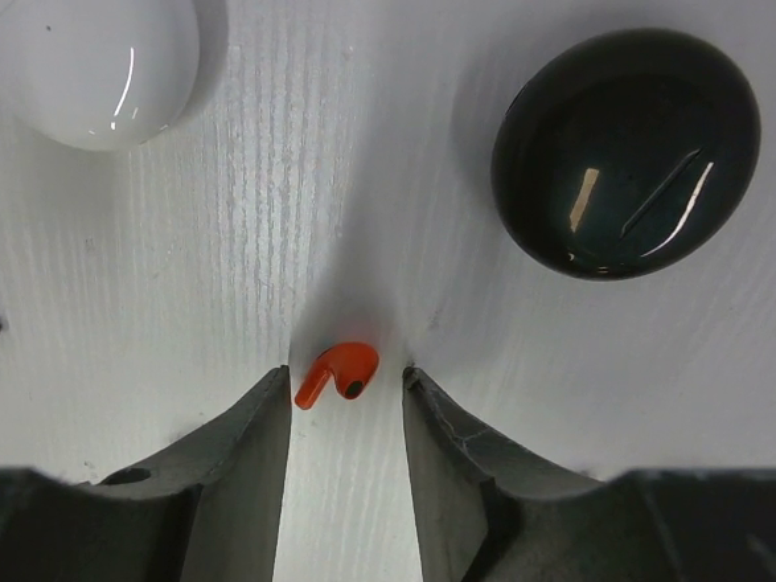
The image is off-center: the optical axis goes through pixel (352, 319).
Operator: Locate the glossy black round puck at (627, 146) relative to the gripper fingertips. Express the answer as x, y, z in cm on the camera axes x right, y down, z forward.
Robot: (5.3, -4.9, -5.3)
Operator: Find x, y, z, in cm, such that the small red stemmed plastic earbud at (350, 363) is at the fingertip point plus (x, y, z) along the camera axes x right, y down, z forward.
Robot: (0.1, -0.4, -0.2)
